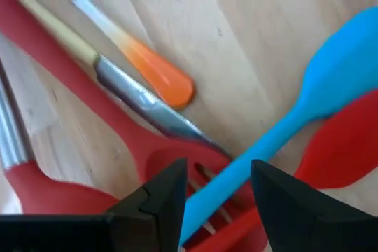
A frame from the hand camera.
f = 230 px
**Question:** How far off is the orange-tipped utensil seen at <162, 80> from the hand's fingertips? (in cm)
**Answer:** 6.7 cm

**Question:** How far off is the red slotted turner seen at <156, 152> from the hand's fingertips? (in cm)
**Answer:** 4.4 cm

**Question:** How far off is the blue spatula seen at <337, 77> from the hand's fingertips? (in cm)
**Answer:** 8.0 cm

